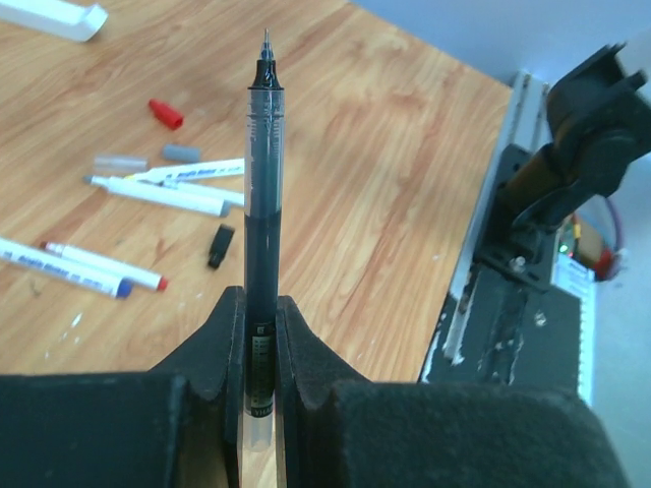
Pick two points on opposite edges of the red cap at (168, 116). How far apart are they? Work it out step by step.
Real size ≈ 3.7 cm
Edges: (148, 101), (181, 125)
Size in the image = √((181 − 148)² + (125 − 101)²) = 41 px
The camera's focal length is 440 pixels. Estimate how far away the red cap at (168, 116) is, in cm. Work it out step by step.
Distance = focal length × real size / size in the image = 440 × 3.7 / 41 = 39.7 cm
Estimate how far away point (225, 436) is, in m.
0.055
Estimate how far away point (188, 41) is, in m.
0.468
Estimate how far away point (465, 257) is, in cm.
39.0
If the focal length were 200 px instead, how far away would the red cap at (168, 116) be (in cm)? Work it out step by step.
Distance = focal length × real size / size in the image = 200 × 3.7 / 41 = 18.0 cm
